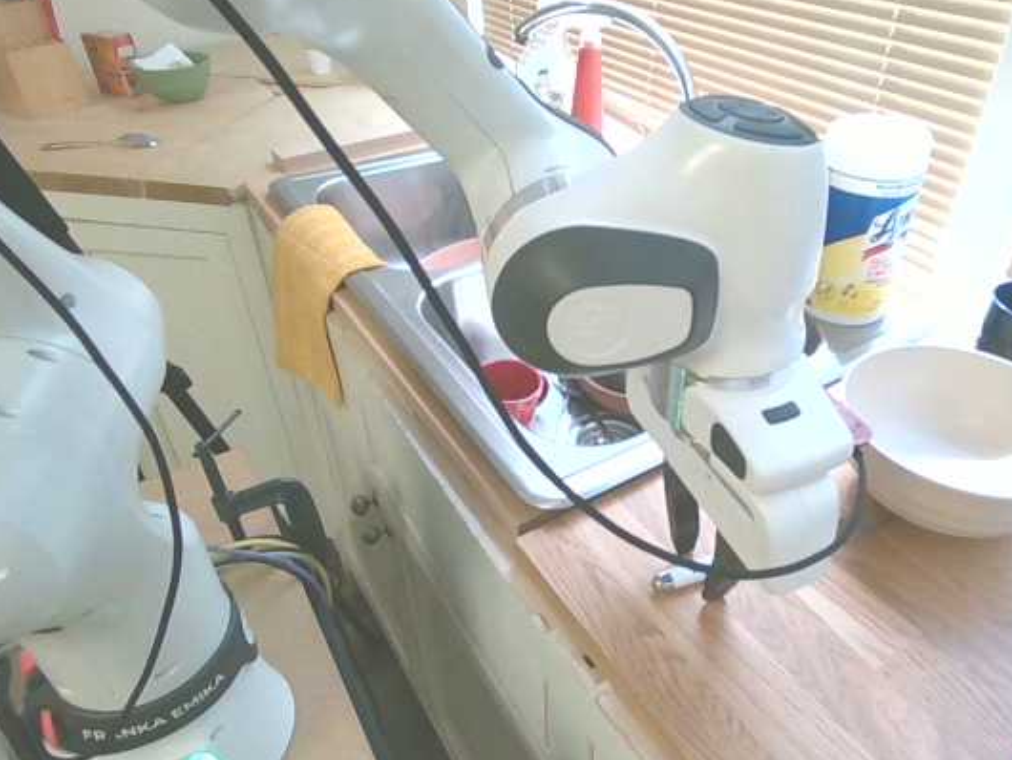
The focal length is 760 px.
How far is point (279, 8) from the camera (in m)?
0.28
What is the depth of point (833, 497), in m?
0.41
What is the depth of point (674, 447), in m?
0.51
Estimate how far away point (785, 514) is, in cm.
40.4
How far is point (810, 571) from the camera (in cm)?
42.8
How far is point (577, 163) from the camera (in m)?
0.40
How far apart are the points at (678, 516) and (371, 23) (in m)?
0.38
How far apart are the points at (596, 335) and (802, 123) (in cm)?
14.1
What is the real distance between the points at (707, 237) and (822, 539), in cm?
18.2
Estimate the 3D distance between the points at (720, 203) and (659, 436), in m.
0.22
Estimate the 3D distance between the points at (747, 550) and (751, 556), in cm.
0.4
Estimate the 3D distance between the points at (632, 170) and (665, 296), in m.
0.06
